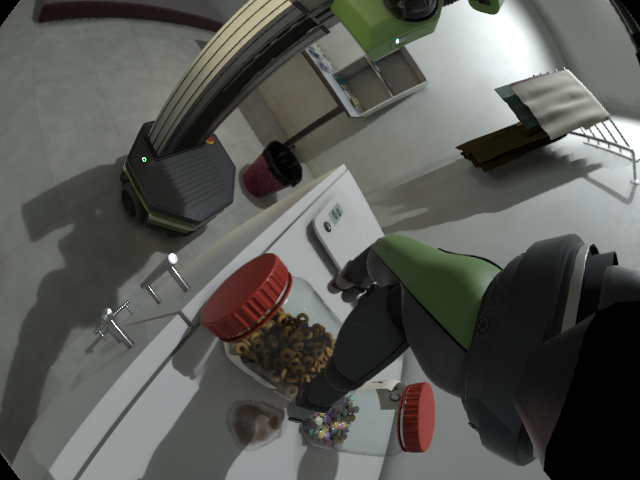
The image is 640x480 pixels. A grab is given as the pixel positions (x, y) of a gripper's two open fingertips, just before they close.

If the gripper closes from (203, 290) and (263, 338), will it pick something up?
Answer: Yes

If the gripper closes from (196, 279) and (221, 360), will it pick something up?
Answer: No

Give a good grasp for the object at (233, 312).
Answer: [[230, 249], [268, 340]]

